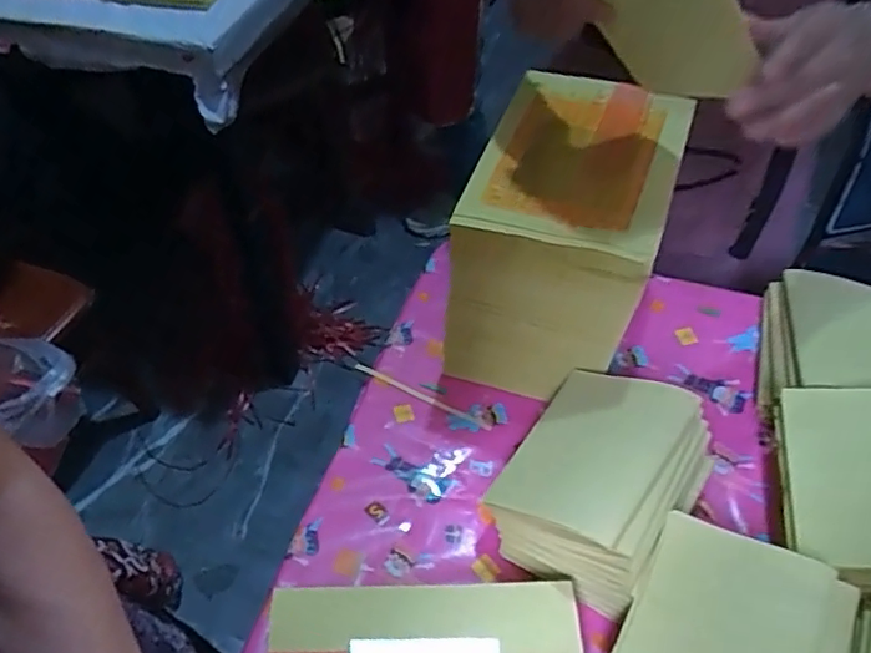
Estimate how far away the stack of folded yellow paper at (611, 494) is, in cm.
59.1
